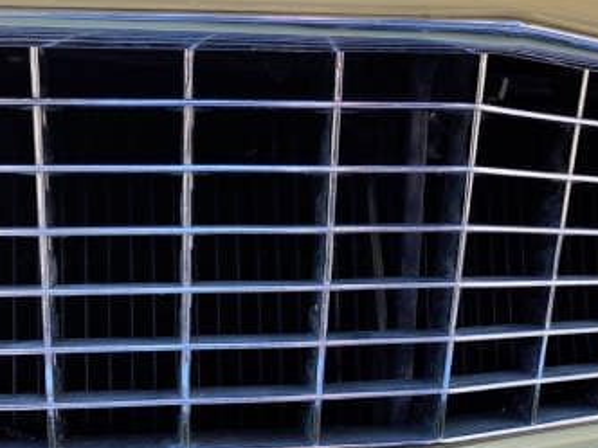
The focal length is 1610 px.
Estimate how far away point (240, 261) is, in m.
1.014
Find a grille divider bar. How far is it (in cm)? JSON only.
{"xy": [45, 249], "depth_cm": 86.9}
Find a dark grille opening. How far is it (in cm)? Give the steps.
Location: (262, 74)
Edge pixels: (193, 74), (332, 74)
Span in the image = 332 − 193 = 139 px
Actual span ≈ 8.1 cm
Depth = focal length × actual span / span in the image = 1610 × 8.1 / 139 = 93.8 cm
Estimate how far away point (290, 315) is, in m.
1.033
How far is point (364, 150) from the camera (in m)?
0.999
